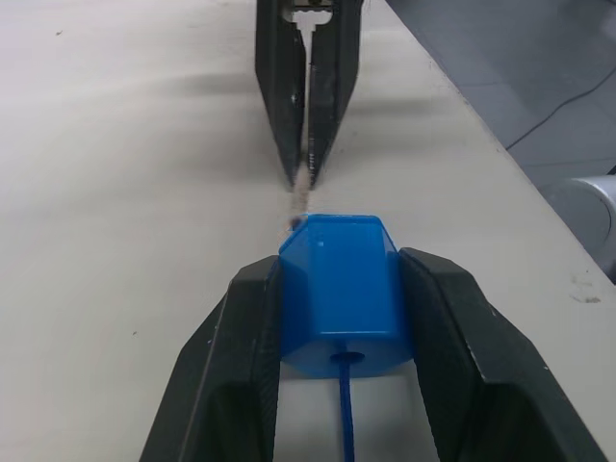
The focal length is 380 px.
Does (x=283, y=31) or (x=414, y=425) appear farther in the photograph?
(x=283, y=31)

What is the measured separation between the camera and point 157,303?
107mm

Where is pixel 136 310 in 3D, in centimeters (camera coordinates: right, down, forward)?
(-4.8, 2.3, 10.6)

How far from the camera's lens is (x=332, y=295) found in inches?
3.26

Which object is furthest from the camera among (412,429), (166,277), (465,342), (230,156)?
(230,156)

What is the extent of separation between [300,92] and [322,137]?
17 mm

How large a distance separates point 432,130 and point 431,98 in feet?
0.075

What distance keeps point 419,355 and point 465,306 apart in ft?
0.060

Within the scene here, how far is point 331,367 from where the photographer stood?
8.8cm

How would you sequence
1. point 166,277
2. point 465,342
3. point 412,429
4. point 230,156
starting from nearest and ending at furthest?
point 465,342 → point 412,429 → point 166,277 → point 230,156

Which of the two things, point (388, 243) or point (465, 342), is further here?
point (388, 243)

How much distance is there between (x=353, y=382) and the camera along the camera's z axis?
93mm

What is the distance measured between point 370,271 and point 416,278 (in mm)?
11

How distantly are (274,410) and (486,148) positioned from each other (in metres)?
0.124

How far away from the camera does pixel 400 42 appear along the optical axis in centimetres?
20.1

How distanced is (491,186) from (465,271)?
71 mm

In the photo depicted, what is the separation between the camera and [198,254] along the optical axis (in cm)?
11.8

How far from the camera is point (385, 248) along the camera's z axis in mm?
93

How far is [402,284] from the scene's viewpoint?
90 millimetres

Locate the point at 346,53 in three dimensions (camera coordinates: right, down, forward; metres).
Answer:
(0.013, -0.057, 0.123)

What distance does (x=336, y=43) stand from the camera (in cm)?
12.3

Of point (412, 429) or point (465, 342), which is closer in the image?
point (465, 342)

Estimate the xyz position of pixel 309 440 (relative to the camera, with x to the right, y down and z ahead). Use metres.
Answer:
(0.000, 0.047, 0.085)
